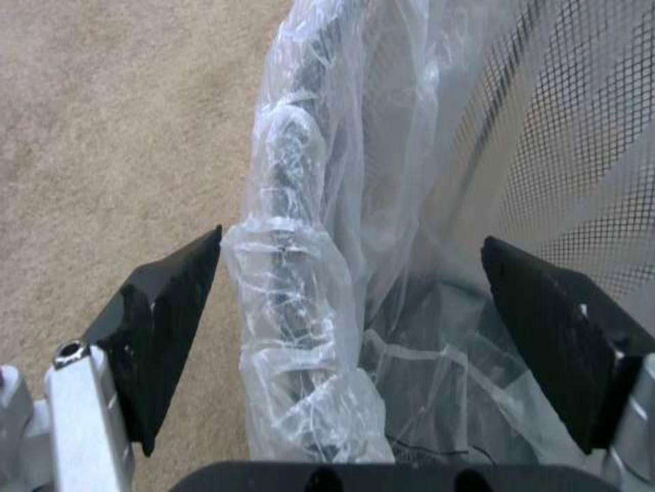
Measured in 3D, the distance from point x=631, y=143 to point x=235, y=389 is 0.313 m.
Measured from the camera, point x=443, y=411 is 0.291 m away.
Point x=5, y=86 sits 0.450 m from the camera.
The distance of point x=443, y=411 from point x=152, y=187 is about 0.366 m.
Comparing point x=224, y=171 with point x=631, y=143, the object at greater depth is point x=224, y=171.
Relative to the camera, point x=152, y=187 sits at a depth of 0.391 m.
